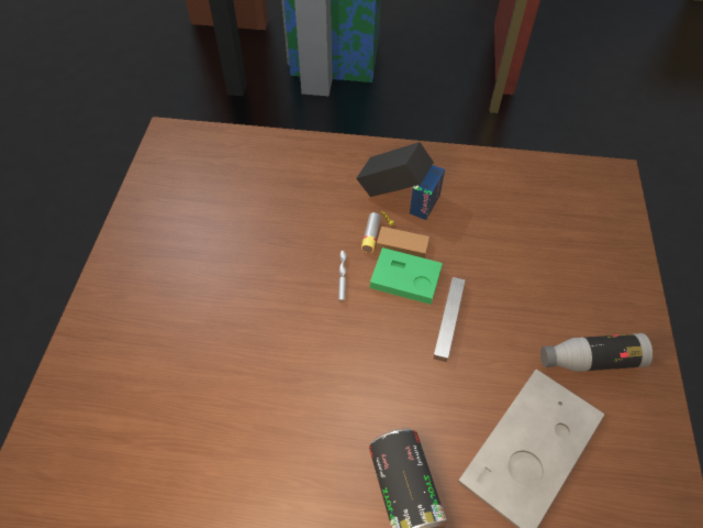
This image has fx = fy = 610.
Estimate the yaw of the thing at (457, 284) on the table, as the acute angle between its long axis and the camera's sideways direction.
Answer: about 74 degrees
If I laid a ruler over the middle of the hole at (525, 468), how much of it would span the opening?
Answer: about 2 in
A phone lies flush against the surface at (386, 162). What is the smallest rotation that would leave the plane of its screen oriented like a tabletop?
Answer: about 41 degrees
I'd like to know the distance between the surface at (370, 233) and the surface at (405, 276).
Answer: about 4 in
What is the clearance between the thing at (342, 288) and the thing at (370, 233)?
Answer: about 1 in
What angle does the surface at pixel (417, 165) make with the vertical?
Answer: about 41 degrees
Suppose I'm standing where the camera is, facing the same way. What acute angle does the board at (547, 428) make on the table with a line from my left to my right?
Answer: about 51 degrees
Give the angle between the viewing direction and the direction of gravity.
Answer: about 35 degrees
